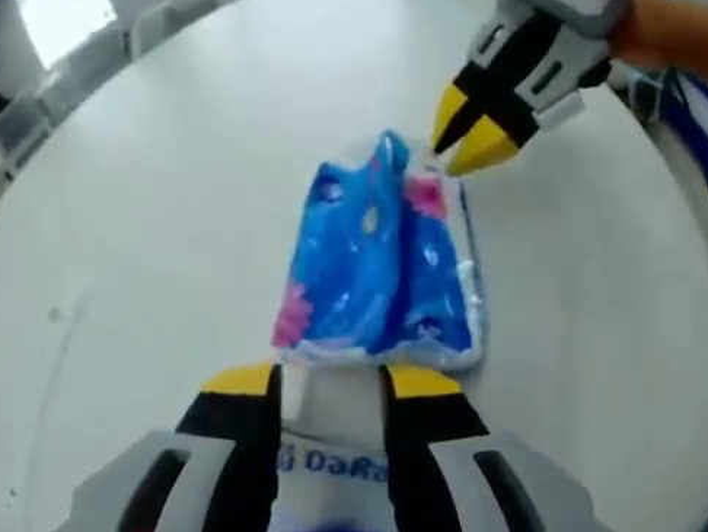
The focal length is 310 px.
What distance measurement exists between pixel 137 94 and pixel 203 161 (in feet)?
1.26

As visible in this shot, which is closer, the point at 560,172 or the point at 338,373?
the point at 338,373

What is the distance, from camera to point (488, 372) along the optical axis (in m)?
0.14

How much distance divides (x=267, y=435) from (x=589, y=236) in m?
0.23

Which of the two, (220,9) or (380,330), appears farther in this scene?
(220,9)

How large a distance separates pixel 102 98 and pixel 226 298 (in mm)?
725

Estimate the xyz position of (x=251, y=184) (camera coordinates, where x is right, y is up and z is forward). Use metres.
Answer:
(-0.081, 0.064, 0.230)

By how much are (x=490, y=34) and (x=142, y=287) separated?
0.30 m

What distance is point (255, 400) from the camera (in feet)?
0.28

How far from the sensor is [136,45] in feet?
2.06

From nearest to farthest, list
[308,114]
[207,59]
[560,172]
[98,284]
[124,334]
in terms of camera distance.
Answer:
1. [124,334]
2. [98,284]
3. [560,172]
4. [308,114]
5. [207,59]

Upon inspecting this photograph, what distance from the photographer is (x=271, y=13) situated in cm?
62.2

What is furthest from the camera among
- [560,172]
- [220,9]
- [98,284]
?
[220,9]

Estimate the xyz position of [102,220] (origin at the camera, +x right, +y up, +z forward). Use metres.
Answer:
(-0.248, 0.038, 0.229)

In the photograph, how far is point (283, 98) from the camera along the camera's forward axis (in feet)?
1.00

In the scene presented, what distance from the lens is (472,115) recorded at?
0.17 meters

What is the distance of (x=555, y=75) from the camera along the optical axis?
0.388 ft

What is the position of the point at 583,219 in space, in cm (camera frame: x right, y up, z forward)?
(17.6, 3.0, 18.6)

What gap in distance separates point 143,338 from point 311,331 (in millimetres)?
119

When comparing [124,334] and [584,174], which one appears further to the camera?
[584,174]

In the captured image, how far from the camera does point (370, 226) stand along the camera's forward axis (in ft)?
0.53

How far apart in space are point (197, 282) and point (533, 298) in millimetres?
211

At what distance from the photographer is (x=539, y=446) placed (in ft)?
0.39
